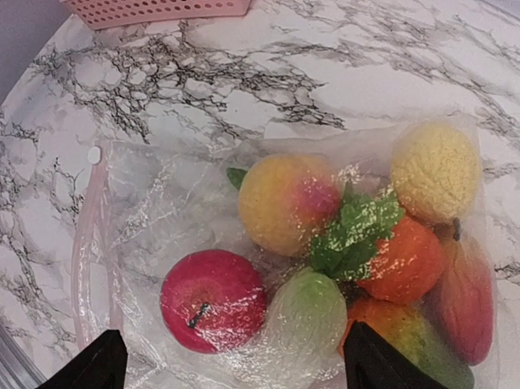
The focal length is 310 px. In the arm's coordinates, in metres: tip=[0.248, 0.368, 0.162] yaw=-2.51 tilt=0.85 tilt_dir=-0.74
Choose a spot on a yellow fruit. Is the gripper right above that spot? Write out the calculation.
Yellow fruit: at (436, 162)
Going straight down, the gripper lands at: (267, 325)
Error right in the image: about 0.118 m
Error up in the image: about 0.088 m
Image right, in the arm's axes = (cos(yaw), sin(yaw)) = (cos(-2.51), sin(-2.51)) = (-0.807, -0.590)
Image up, in the arm's axes = (-sin(yaw), cos(yaw)) = (0.590, -0.807)
Move = error right * image right + error up * image up = 0.118 * (-0.807, -0.590) + 0.088 * (0.590, -0.807) = (-0.043, -0.141) m
Goal = tip + move = (0.248, 0.368) + (-0.043, -0.141) = (0.205, 0.227) m
Length of the move = sqrt((-0.043)^2 + (-0.141)^2) = 0.147 m
Lined up (within 0.02 m)? 0.147 >= 0.02, so no
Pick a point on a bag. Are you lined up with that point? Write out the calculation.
Bag: at (337, 246)
Going straight down, the gripper lands at: (267, 325)
Error right in the image: about 0.045 m
Error up in the image: about 0.043 m
Image right, in the arm's axes = (cos(yaw), sin(yaw)) = (cos(-2.51), sin(-2.51)) = (-0.807, -0.590)
Image up, in the arm's axes = (-sin(yaw), cos(yaw)) = (0.590, -0.807)
Move = error right * image right + error up * image up = 0.045 * (-0.807, -0.590) + 0.043 * (0.590, -0.807) = (-0.011, -0.061) m
Goal = tip + move = (0.248, 0.368) + (-0.011, -0.061) = (0.237, 0.307) m
Length of the move = sqrt((-0.011)^2 + (-0.061)^2) = 0.062 m
Lined up (within 0.02 m)? 0.062 >= 0.02, so no
